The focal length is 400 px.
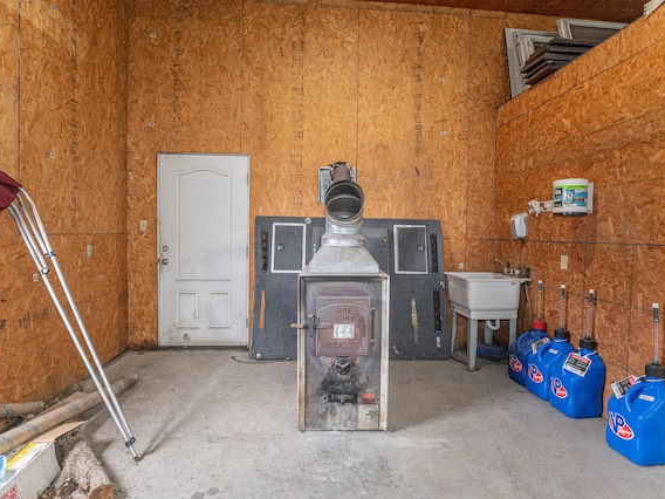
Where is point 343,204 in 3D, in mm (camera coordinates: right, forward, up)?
(85, 2950, 336)

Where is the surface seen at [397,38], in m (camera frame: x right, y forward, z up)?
(0.70, 4.23, 2.26)

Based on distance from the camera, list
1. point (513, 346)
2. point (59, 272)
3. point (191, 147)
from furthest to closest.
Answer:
point (191, 147), point (513, 346), point (59, 272)

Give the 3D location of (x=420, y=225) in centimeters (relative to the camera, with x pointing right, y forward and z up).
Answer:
(96, 426, 26)

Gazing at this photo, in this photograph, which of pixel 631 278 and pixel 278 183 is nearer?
pixel 631 278

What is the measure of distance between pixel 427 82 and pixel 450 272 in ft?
6.79

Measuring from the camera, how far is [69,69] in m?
3.18

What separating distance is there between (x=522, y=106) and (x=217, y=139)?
3093 mm

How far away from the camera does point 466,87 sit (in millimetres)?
4297

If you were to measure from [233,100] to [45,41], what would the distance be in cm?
166

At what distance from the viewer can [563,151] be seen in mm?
3212

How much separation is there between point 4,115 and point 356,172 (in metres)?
2.89

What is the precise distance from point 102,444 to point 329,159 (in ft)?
10.2

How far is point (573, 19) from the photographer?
4.20 meters

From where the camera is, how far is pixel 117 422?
2.23m

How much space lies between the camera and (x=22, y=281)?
8.75ft

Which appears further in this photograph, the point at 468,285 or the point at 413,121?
the point at 413,121

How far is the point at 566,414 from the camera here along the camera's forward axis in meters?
2.78

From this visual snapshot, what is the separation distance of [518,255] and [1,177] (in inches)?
159

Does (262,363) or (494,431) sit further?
(262,363)

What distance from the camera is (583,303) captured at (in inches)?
118

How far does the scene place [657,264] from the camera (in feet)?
7.76

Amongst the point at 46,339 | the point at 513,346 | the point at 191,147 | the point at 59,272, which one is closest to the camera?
the point at 59,272
